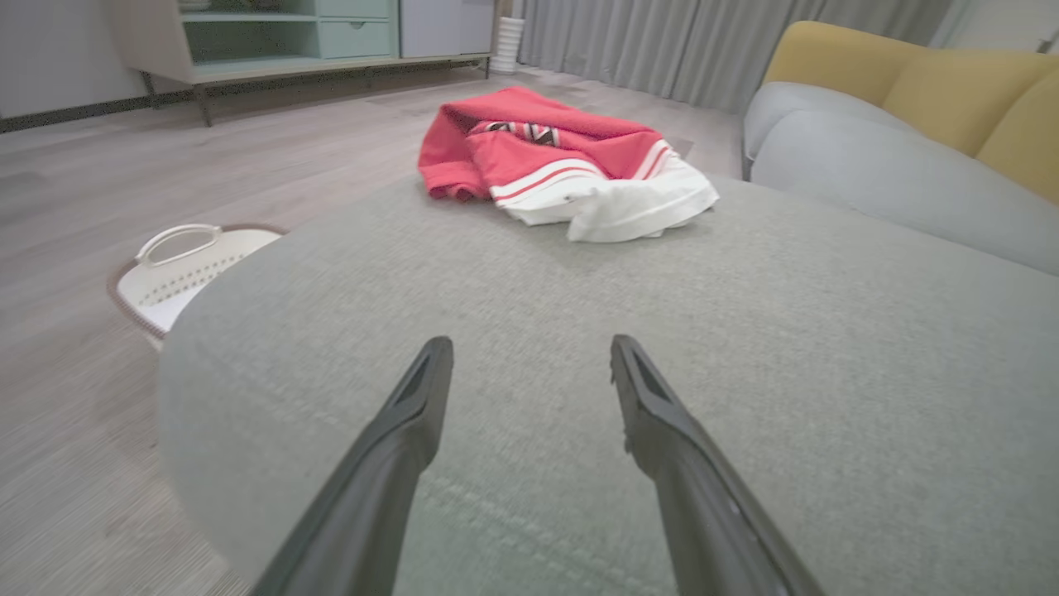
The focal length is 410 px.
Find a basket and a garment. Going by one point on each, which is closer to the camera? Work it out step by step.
Basket: pixel (186, 264), depth ~ 59.5 cm
Garment: pixel (563, 165), depth ~ 28.8 cm
Depths: 28.8 < 59.5
Closer: garment
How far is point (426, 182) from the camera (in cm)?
30.2
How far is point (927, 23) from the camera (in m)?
2.464
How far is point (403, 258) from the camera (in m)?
0.243
